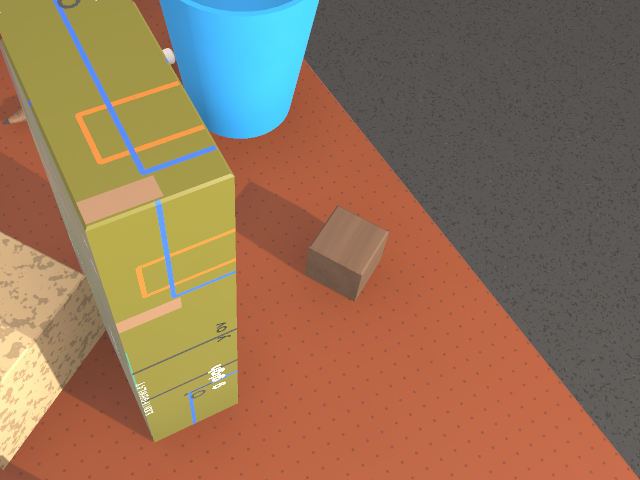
Depth of the point at (190,206) from the viewer?
a. 0.038 m
b. 0.068 m
c. 0.119 m
d. 0.211 m
d
Can you tell how far the cube at (345,252) is from the camera?
a. 0.378 m
b. 0.727 m
a
Quick one: the box at (134,197) nearer the lens than the point at (252,381)?
a. No
b. Yes
b
In this image, which is closer: the point at (464,81) or the point at (30,152)?
a. the point at (464,81)
b. the point at (30,152)
b
Depth-wise, the point at (583,463) or the point at (537,7): which comes first?
a. the point at (537,7)
b. the point at (583,463)
b
What's the camera's distance to the point at (465,372)?
a. 0.383 m
b. 0.756 m
a
